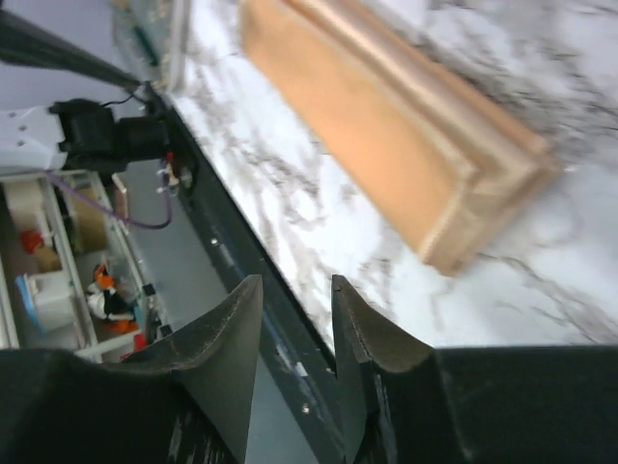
Q1. Compared to the surface at <26, 16>, how much farther from the lens is the surface at <85, 287> (cm)?
A1. 156.8

Q2. I want to know how far the surface at <65, 293> is from the camera. Give it in cm.
A2. 201.7

Q3. If you stretched a string from the surface at <85, 287> straight to the surface at <65, 293>, how long would it be (cm)?
A3. 16.1

